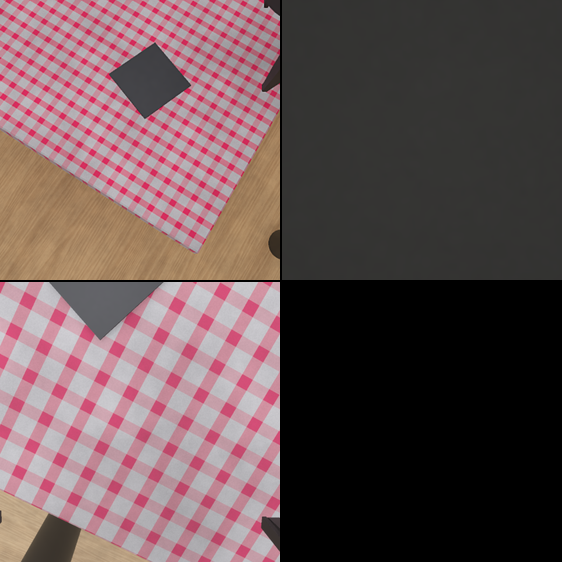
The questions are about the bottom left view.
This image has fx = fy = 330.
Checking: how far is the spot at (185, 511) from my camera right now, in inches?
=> 8.9 inches
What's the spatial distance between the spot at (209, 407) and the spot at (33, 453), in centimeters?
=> 12.0 centimeters
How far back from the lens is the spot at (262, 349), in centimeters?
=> 20.7 centimeters
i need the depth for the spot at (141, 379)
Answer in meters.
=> 0.209 meters
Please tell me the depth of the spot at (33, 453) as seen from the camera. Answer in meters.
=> 0.217 meters
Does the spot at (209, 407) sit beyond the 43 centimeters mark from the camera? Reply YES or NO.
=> NO
